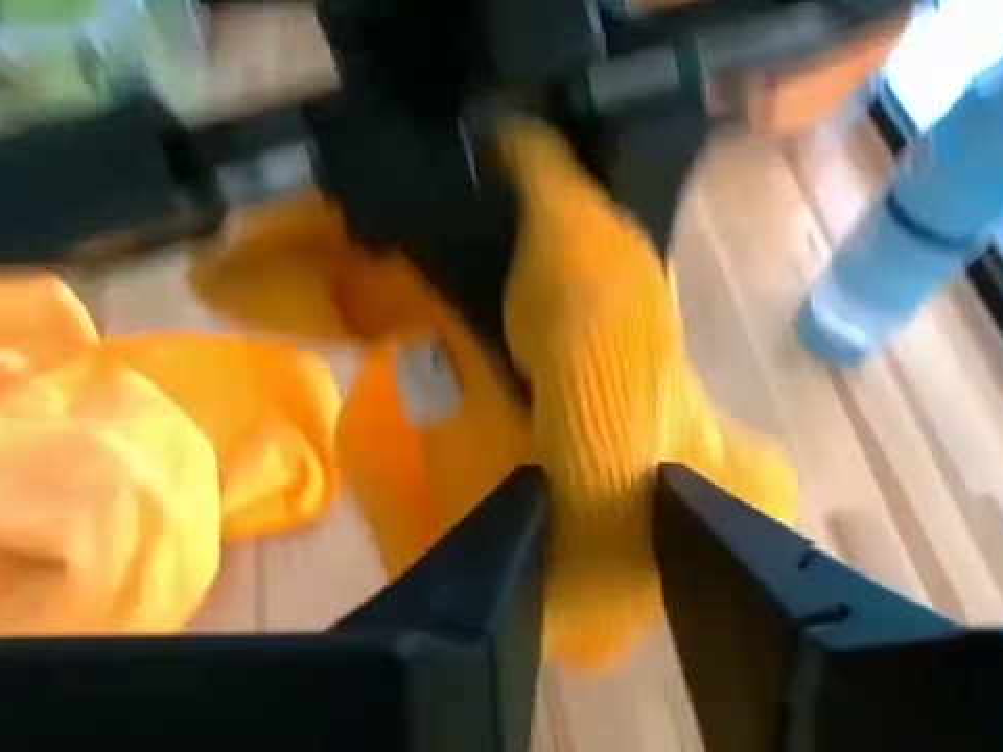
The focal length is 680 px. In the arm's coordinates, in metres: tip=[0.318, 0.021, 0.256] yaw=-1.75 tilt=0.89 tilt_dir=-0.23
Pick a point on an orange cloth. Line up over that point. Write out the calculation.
Orange cloth: at (74, 452)
Going straight down, the gripper lands at: (529, 683)
Gap right in the image ≈ -0.229 m
Gap up in the image ≈ 0.095 m
Image right, in the arm's axes = (cos(yaw), sin(yaw)) = (cos(-1.75), sin(-1.75)) = (-0.178, -0.984)
Image up, in the arm's axes = (-sin(yaw), cos(yaw)) = (0.984, -0.178)
Move = gap right × image right + gap up × image up = -0.229 × (-0.178, -0.984) + 0.095 × (0.984, -0.178) = (0.134, 0.208) m
Goal = tip + move = (0.318, 0.021) + (0.134, 0.208) = (0.452, 0.229) m
Distance to move = √(0.134² + 0.208²) = 0.247 m
Lined up before the move (within 0.02 m)? 0.247 ≥ 0.02, so no
